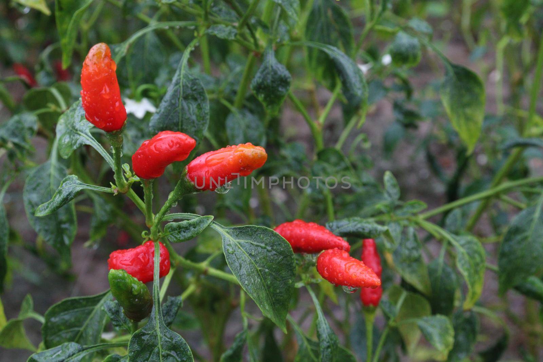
Input: 0.0089 m wide hole, the green leaf seen at (183, 104) pass or not
A. No
B. Yes
Output: A
Input: Estimate the actual length of the green stem seen at (170, 202).
Output: 0.025 m.
Input: How wide should I open the fingers to get around the green stem seen at (170, 202)?
Output: 0.003 m.
Input: What's the green chili pepper seen at (130, 294)'s width?
Output: 0.011 m.
Input: nearer the camera? the green leaf seen at (183, 104) or the ripe red chili seen at (101, 90)
A. the ripe red chili
B. the green leaf
Output: A
Input: The ripe red chili seen at (101, 90): how wide?
A. 0.024 m
B. 0.013 m
Output: B
Input: What would the ripe red chili seen at (101, 90) measure tip to tip?
Output: 0.030 m.
Input: What is the depth value of the green stem seen at (170, 202)?
A. 0.250 m
B. 0.127 m
C. 0.490 m
D. 0.065 m
Output: A
